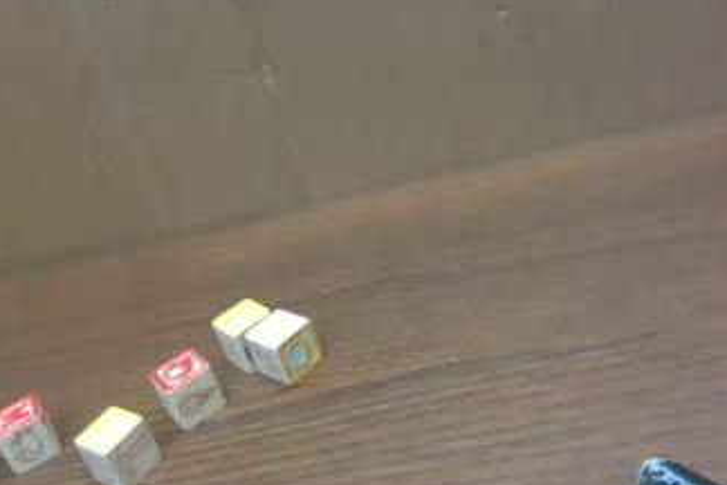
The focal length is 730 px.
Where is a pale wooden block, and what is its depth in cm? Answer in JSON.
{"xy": [117, 447], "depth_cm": 38.8}
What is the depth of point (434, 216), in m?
0.560
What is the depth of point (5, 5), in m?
0.633
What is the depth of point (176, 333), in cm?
53.5
